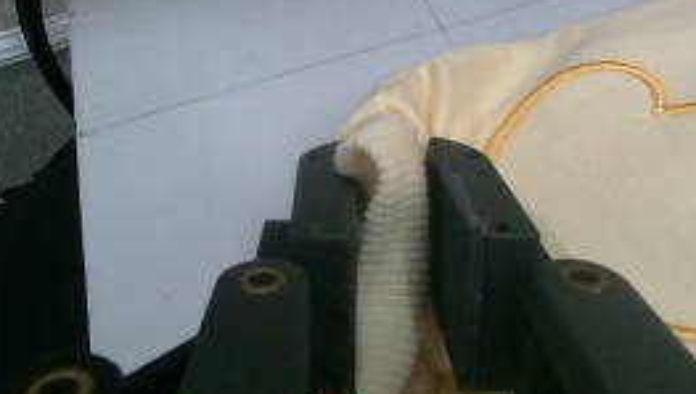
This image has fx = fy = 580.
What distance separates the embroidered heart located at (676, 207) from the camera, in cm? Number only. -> 13.3
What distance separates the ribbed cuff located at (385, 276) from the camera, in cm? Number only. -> 9.2
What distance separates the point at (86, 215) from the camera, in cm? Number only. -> 14.4
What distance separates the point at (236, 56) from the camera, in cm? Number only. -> 16.7
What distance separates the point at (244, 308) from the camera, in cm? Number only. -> 6.6
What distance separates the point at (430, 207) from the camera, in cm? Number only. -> 9.4
